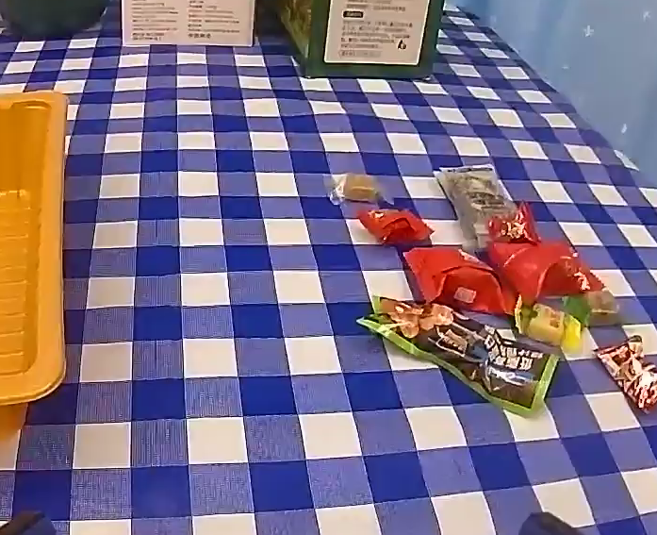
1. What's the z-distance of point (454, 364) from the camera? Measure in centimeters.
38.0 centimeters.
2. Range to point (314, 288)? Measure in centimeters.
42.5 centimeters.
3. Looking at this photo, what's the depth of point (106, 336)? Measure in centimeters.
37.2 centimeters.
